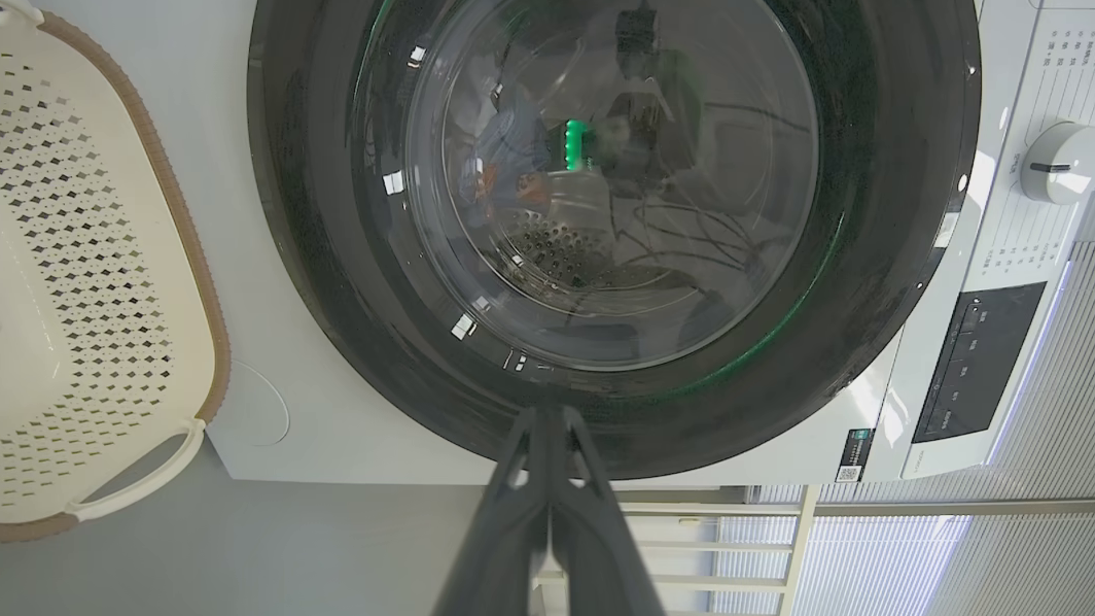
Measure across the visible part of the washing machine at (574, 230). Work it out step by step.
Actual size ≈ 63.2 cm
Edges: (202, 230), (1074, 230)
Size in the image = 1074 - 202 = 872 px
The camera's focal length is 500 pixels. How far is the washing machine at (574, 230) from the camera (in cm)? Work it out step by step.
Depth = focal length · actual size / size in the image = 500 · 63.2 / 872 = 36.2 cm
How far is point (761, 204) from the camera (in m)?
0.348
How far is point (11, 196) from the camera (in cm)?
34.1
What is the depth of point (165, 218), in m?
0.361
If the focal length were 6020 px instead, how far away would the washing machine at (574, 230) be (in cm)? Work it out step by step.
Depth = focal length · actual size / size in the image = 6020 · 63.2 / 872 = 436.3 cm
